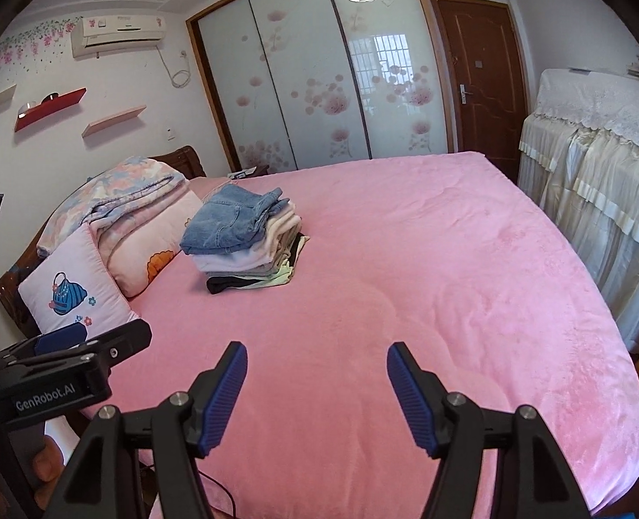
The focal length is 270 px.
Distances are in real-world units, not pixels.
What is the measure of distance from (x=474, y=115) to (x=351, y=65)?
140.1 centimetres

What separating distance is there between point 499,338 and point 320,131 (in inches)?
87.06

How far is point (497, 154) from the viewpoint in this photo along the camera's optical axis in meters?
2.303

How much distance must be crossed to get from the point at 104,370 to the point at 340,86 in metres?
2.359

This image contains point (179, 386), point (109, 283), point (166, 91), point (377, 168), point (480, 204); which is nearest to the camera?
point (179, 386)

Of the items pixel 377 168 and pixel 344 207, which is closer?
pixel 344 207

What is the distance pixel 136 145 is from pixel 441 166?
6.535ft

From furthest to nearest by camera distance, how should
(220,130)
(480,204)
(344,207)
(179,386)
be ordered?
(220,130) > (344,207) > (480,204) > (179,386)

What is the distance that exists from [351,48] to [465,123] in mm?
1413

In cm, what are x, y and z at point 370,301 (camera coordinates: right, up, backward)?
(11.5, -9.3, -58.4)

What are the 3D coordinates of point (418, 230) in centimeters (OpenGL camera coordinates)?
(30.5, 9.1, -77.6)

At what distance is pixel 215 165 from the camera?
7.613ft

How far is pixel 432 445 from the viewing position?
0.063 m

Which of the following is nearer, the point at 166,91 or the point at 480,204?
the point at 480,204

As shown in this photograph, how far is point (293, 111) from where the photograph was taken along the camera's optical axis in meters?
2.109

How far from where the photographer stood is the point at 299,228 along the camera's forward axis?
0.931m

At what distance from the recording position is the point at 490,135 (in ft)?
7.220

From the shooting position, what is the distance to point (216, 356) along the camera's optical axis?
544mm

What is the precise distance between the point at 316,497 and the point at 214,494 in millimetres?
187

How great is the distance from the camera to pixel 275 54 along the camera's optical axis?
5.917 feet

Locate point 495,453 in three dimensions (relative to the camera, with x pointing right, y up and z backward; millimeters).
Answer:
(261, -277, -245)

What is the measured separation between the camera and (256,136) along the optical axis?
2.344 m

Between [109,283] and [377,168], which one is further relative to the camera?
[377,168]
